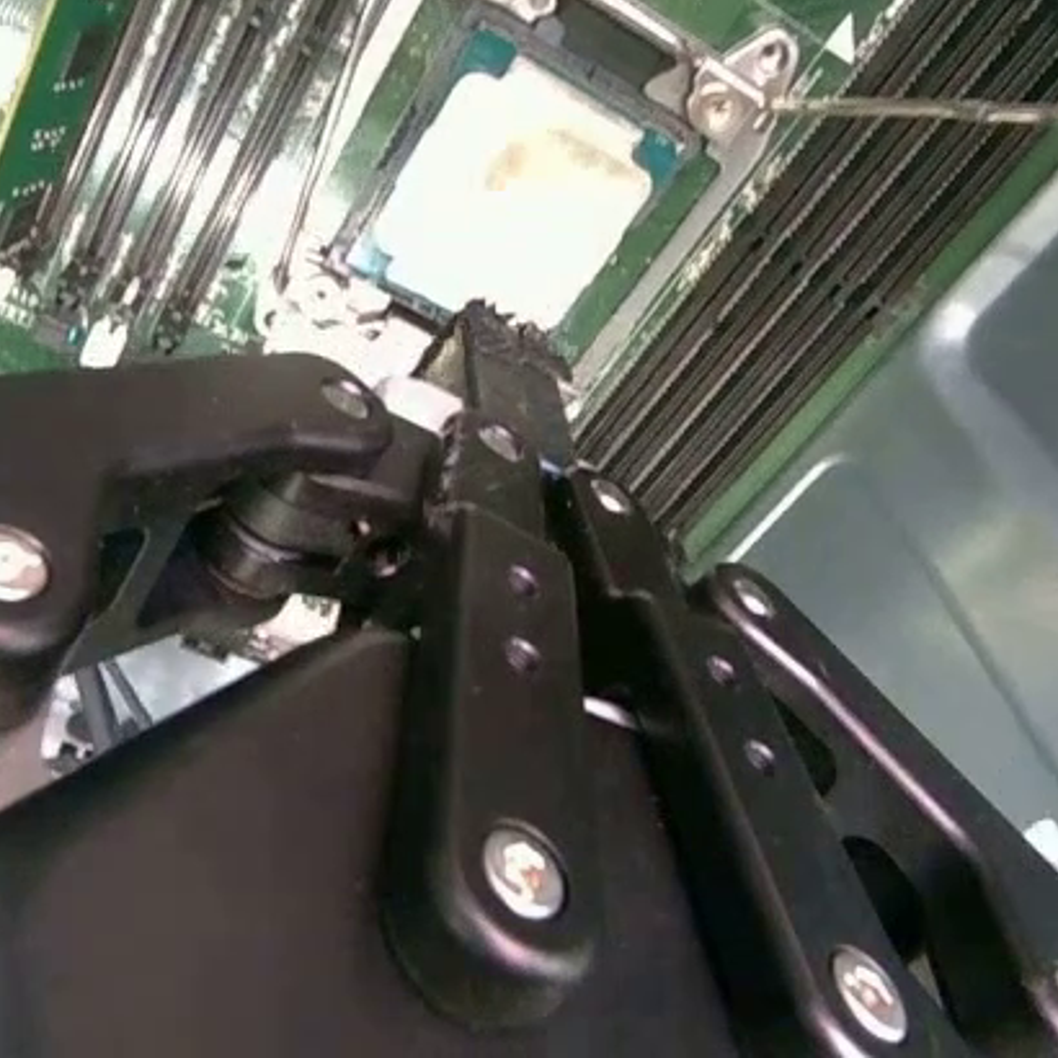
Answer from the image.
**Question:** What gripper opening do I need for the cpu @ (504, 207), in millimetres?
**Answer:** 43 mm

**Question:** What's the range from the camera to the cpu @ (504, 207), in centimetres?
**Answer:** 19.5 cm

